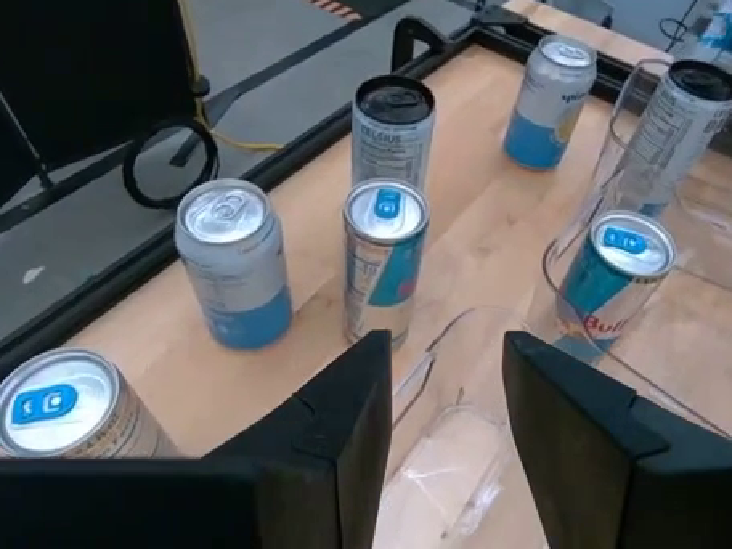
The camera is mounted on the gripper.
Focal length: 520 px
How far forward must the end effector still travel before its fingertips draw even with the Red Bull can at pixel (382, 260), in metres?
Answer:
Still 0.200 metres.
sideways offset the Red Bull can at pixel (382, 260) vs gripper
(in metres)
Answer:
Looks like 0.027 metres to the left.
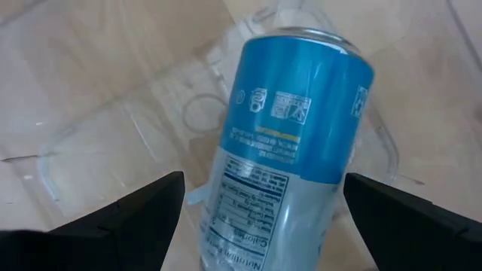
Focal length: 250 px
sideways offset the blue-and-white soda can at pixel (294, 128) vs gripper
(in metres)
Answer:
Looks like 0.008 metres to the right.
